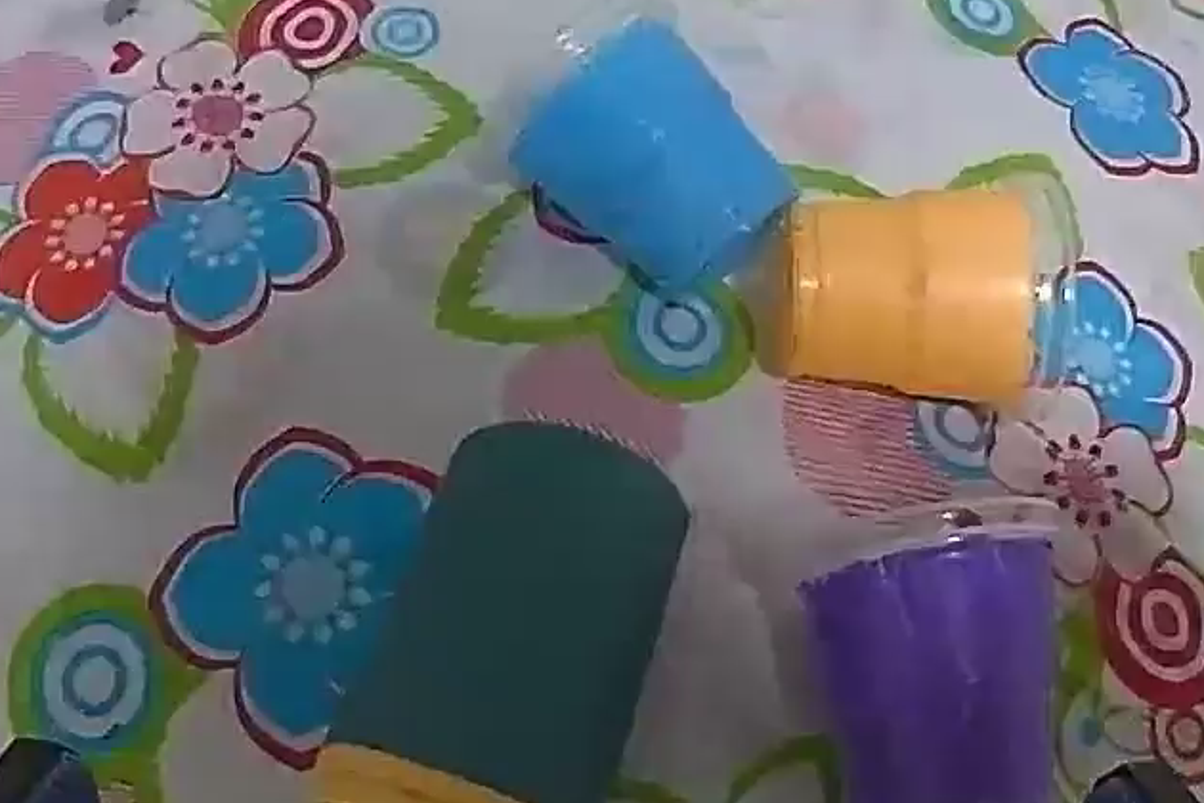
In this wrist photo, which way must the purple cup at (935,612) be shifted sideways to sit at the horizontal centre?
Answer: left
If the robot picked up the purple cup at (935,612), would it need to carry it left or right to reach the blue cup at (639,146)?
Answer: left
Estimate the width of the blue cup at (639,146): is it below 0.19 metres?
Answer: yes
